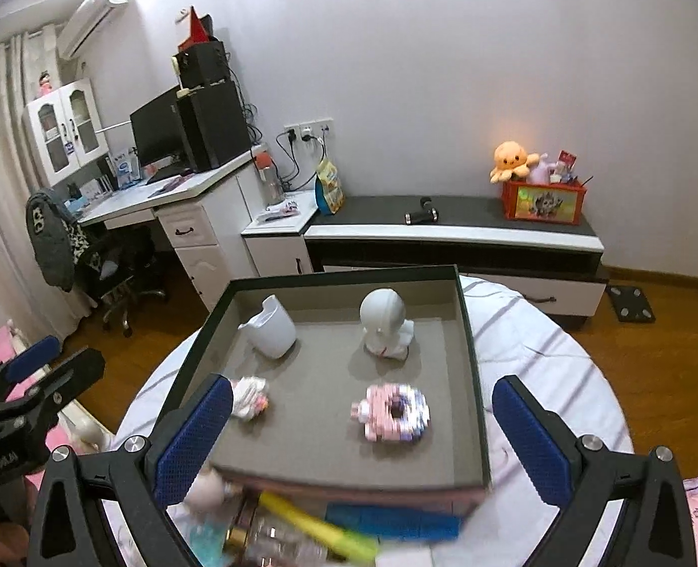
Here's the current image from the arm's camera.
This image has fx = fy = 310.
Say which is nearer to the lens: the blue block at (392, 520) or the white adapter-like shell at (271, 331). the blue block
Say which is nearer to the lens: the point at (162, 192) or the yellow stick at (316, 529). the yellow stick at (316, 529)
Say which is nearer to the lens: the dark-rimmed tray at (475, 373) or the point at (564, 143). the dark-rimmed tray at (475, 373)
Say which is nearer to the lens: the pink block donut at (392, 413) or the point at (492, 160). the pink block donut at (392, 413)
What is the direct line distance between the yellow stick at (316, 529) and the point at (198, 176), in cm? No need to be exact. 130cm
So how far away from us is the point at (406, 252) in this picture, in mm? 1130mm
